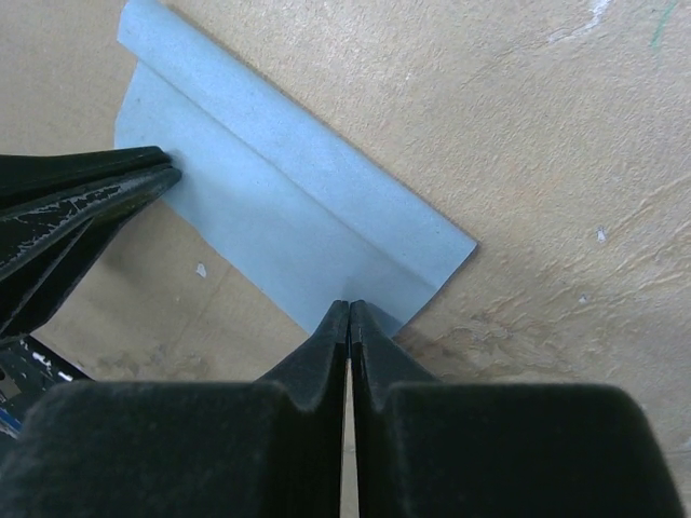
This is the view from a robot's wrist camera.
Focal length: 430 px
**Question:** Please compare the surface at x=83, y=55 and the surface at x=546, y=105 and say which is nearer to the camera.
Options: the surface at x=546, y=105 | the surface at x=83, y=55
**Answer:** the surface at x=546, y=105

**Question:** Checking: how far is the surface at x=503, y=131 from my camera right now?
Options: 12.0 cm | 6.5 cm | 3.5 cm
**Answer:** 12.0 cm

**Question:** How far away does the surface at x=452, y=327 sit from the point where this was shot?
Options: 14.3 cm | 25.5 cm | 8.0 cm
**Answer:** 14.3 cm

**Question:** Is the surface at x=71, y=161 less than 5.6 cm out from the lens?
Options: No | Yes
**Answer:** No

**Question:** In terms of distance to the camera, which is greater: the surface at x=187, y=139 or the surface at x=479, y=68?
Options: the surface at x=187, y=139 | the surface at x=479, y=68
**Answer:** the surface at x=187, y=139

